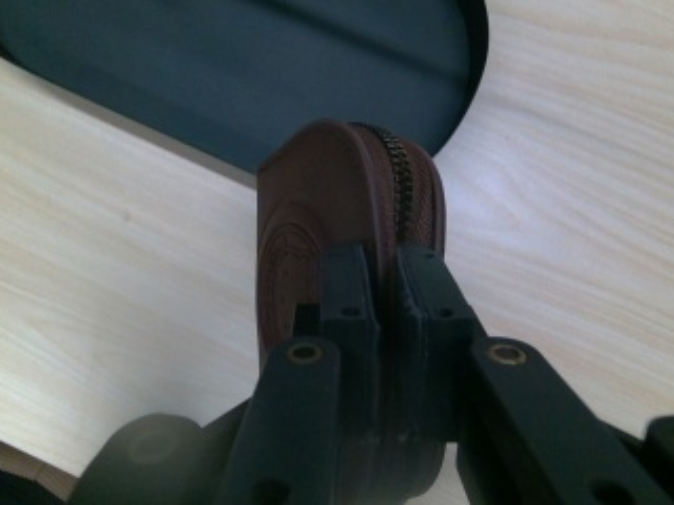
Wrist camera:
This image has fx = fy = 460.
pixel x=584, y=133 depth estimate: 254 mm
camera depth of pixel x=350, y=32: 251 mm
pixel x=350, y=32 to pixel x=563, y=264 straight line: 176 mm
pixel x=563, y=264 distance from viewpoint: 258 mm
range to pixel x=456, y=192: 257 mm
